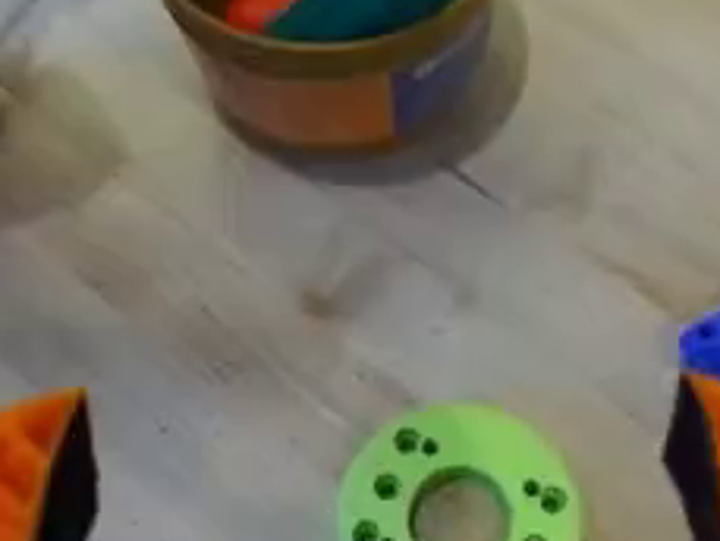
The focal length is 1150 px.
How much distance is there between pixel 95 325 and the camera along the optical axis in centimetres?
47.9

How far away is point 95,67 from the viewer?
535mm

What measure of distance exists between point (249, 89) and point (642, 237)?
174 millimetres

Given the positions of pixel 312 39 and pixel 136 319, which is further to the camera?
pixel 136 319

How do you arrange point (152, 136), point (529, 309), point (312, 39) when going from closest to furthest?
point (312, 39), point (529, 309), point (152, 136)

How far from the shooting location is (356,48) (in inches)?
16.08

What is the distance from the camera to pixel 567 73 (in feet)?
1.705

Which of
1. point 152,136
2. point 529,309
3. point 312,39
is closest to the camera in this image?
point 312,39

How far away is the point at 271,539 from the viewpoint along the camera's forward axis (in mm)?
437

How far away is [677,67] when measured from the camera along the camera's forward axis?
20.37 inches

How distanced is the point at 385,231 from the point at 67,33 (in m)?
0.183

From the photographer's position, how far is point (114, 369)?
0.470m

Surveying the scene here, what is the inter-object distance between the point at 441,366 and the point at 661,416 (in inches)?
3.49

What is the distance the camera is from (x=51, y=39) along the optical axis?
54.3cm

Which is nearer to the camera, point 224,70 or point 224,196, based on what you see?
point 224,70

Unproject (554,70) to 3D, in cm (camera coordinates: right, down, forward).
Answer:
(8.7, -8.9, 52.0)

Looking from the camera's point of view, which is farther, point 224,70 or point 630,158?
point 630,158

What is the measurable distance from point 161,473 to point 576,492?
0.161 m

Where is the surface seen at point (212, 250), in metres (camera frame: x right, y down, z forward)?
(-0.063, -0.008, 0.491)

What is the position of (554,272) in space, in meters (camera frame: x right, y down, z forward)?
(0.081, 0.001, 0.478)

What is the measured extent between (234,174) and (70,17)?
119 mm

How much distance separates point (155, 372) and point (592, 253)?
187 mm

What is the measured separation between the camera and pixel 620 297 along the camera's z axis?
0.471m
